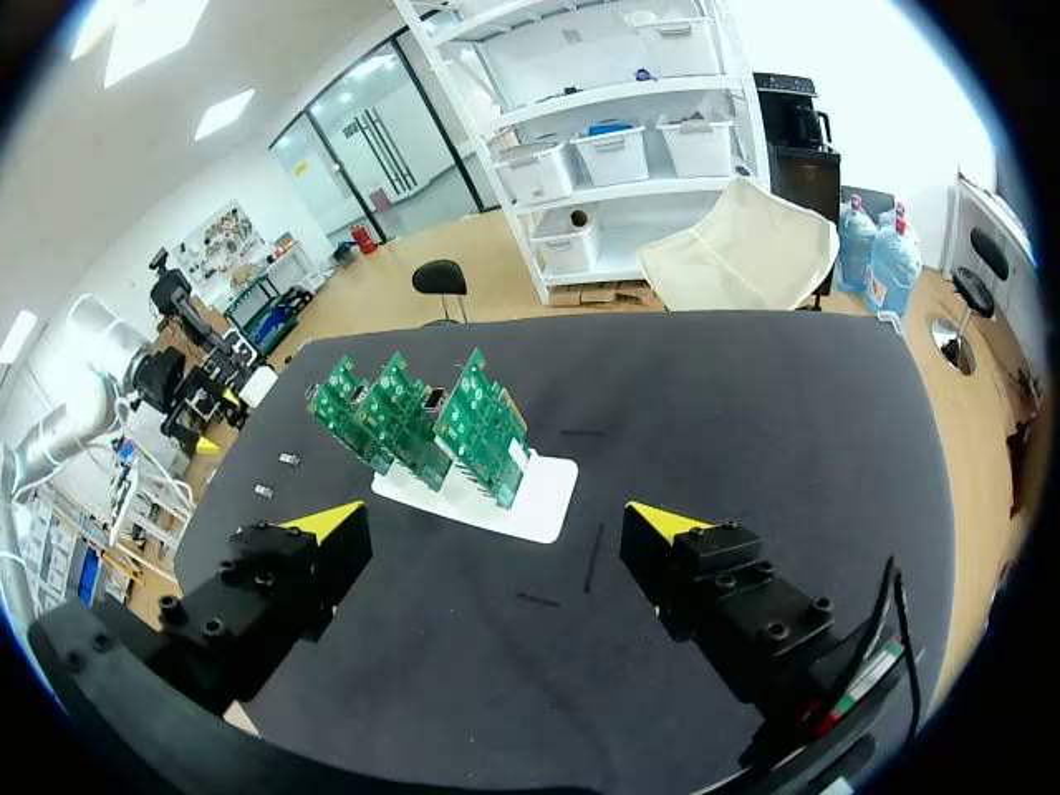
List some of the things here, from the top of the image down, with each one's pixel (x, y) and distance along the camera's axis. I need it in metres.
1. white storage bin: [698, 148]; 0.909 m
2. white storage bin: [610, 158]; 1.085 m
3. white storage bin: [530, 173]; 1.213 m
4. white metal shelf: [663, 181]; 1.077 m
5. white storage bin: [562, 247]; 1.506 m
6. beige cloth: [756, 249]; 0.803 m
7. black chair: [436, 277]; 1.237 m
8. green circuit board: [335, 403]; 0.289 m
9. green circuit board: [396, 409]; 0.262 m
10. green circuit board: [479, 423]; 0.228 m
11. white plastic stand: [544, 496]; 0.292 m

